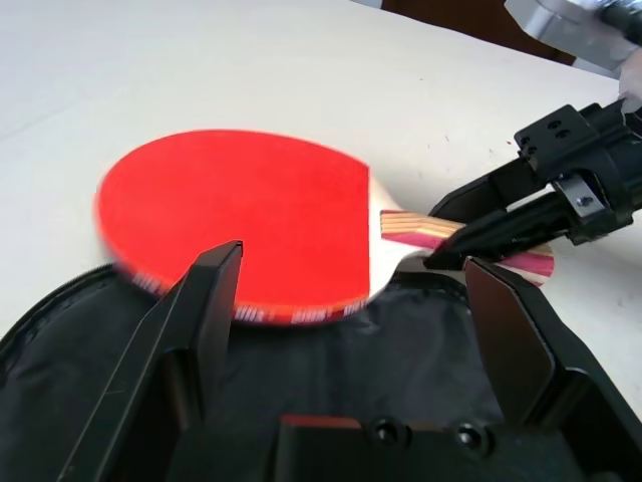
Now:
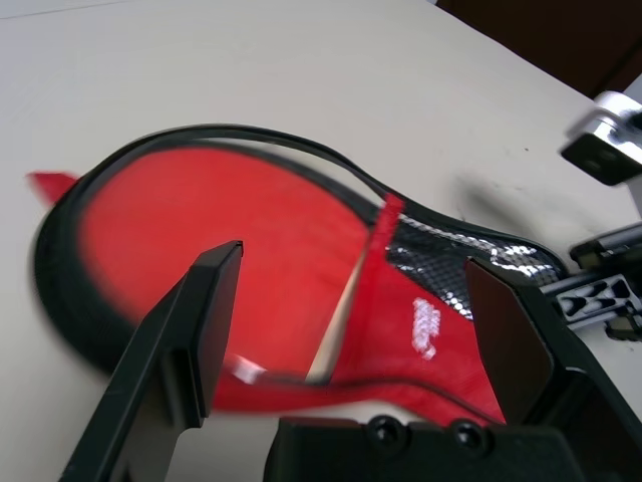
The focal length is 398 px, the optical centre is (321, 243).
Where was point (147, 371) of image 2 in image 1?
on the gripper
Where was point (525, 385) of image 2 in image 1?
on the gripper
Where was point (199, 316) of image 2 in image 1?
on the gripper
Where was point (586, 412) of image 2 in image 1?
on the gripper
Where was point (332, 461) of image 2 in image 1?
on the gripper
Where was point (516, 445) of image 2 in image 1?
on the gripper
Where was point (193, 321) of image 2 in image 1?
on the gripper
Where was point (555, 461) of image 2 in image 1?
on the gripper
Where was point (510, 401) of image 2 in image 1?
on the gripper
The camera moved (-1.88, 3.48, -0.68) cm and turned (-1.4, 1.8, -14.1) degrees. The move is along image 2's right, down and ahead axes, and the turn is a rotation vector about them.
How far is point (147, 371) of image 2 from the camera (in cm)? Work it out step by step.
Same point in image 1: it moves with the camera, so can't triangulate
Estimated depth ≈ 7.1 cm
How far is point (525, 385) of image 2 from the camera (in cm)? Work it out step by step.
Same point in image 1: it moves with the camera, so can't triangulate
Estimated depth ≈ 9.0 cm
